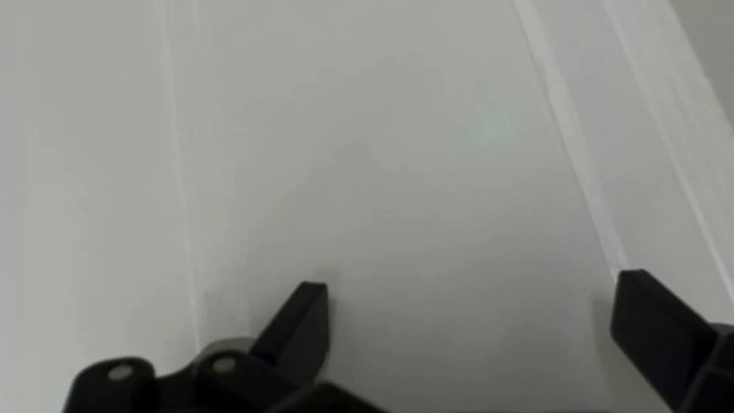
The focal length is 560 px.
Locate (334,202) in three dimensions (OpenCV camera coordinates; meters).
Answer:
(-0.010, -0.001, 0.177)

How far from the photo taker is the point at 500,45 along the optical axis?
20.8cm

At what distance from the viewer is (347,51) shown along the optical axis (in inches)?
7.65

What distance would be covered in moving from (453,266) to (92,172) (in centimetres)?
11.5

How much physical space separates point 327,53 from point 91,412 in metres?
0.136

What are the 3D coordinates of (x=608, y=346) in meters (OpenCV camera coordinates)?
(0.078, 0.045, 0.181)

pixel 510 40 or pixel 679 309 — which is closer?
pixel 679 309

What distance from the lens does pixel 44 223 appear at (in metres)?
0.164

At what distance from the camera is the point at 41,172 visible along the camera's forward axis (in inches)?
6.61

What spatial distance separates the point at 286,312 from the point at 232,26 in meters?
0.108

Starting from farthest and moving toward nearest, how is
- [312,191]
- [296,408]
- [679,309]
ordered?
1. [312,191]
2. [679,309]
3. [296,408]

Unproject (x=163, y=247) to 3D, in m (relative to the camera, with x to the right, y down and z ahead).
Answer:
(-0.061, 0.012, 0.167)

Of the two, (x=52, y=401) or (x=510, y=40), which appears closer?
(x=52, y=401)

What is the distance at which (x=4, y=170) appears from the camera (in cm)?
16.6

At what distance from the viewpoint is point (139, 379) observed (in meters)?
0.102

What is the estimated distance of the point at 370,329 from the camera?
0.551 ft

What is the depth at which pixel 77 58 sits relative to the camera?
0.589ft

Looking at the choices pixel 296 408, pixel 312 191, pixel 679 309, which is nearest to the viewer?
pixel 296 408

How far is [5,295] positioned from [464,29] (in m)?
0.171

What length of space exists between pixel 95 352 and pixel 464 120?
5.33 inches

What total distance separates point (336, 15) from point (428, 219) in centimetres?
7.9

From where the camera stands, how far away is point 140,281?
0.537ft

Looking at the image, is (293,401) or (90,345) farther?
(90,345)
